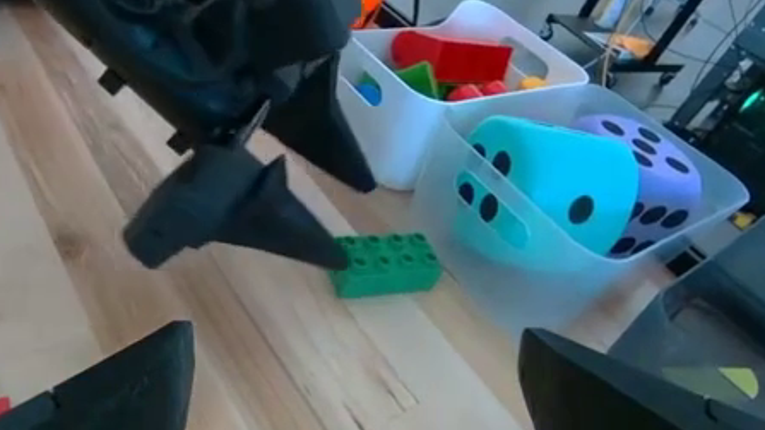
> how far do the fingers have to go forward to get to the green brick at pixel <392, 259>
~22 centimeters
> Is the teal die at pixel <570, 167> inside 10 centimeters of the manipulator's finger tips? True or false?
false
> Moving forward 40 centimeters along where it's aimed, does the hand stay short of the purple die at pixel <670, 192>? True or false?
false
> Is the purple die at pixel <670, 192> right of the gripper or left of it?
right
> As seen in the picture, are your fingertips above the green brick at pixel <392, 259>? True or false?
false
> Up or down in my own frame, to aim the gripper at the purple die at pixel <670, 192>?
down
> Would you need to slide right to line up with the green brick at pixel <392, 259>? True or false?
true
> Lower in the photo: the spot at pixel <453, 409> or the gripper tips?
the spot at pixel <453, 409>
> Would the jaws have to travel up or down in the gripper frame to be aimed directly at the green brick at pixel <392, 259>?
down
